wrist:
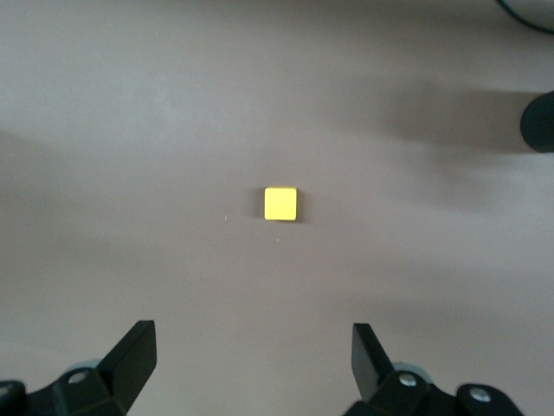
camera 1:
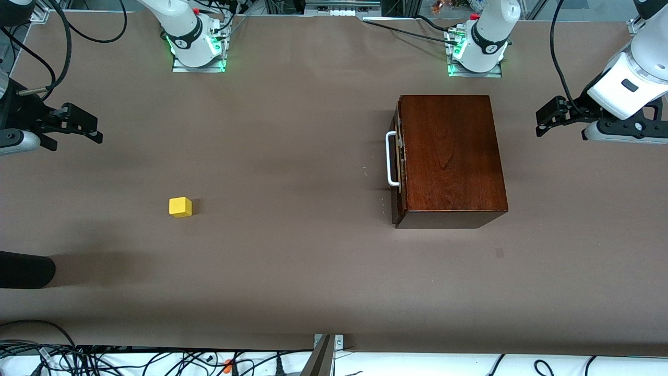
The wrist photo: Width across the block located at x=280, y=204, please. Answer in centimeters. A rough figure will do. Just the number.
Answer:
5
